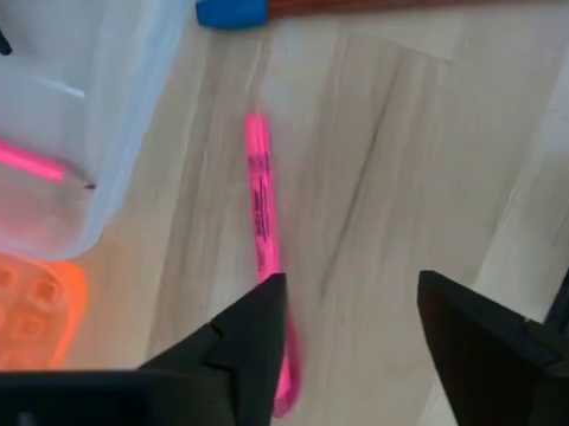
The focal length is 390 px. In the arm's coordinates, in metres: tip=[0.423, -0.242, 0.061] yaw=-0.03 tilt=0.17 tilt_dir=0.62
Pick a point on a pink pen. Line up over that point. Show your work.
Pink pen: pixel (257, 129)
Going straight down, the gripper lands at: (319, 224)
Error right in the picture ≈ -0.025 m
Error up in the picture ≈ 0.042 m
Picture right, in the arm's axes = (cos(yaw), sin(yaw)) = (cos(-0.03), sin(-0.03)) = (1.000, -0.030)
Picture up, in the arm's axes = (-sin(yaw), cos(yaw)) = (0.030, 1.000)
Move = error right × picture right + error up × picture up = -0.025 × (1.000, -0.030) + 0.042 × (0.030, 1.000) = (-0.024, 0.043) m
Goal = tip + move = (0.423, -0.242) + (-0.024, 0.043) = (0.399, -0.199) m
Length of the move = √((-0.024)² + 0.043²) = 0.049 m
Lined up already (within 0.02 m)? 0.049 ≥ 0.02, so no
